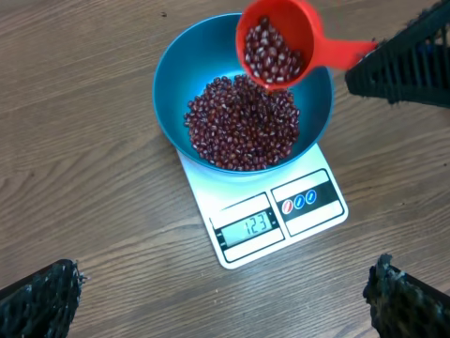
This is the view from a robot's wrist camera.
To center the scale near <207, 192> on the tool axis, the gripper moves 2.3 cm to the left and 9.7 cm down.
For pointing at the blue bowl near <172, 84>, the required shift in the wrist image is up.
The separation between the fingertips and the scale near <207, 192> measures 24.1 cm.
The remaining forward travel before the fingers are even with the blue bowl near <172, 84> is 24.5 cm.
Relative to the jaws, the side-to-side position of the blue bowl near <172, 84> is 5.6 cm to the left.
